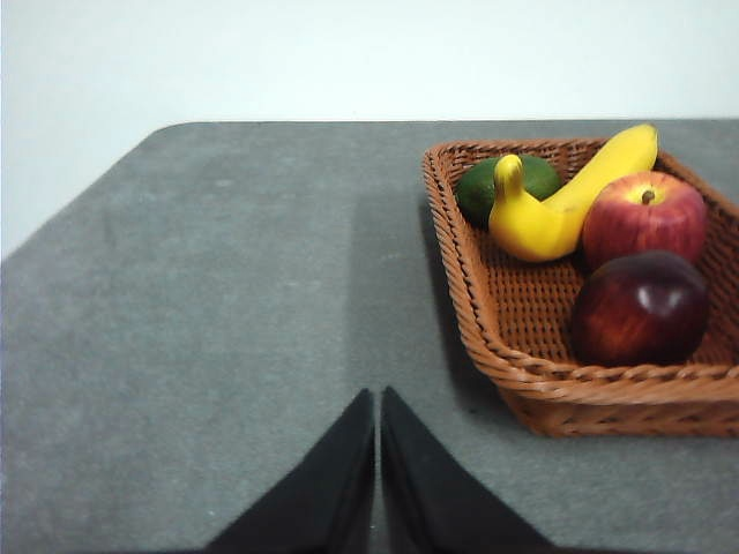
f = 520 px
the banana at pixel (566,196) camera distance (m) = 0.371
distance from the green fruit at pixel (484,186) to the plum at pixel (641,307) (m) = 0.175
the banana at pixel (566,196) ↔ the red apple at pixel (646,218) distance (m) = 0.071
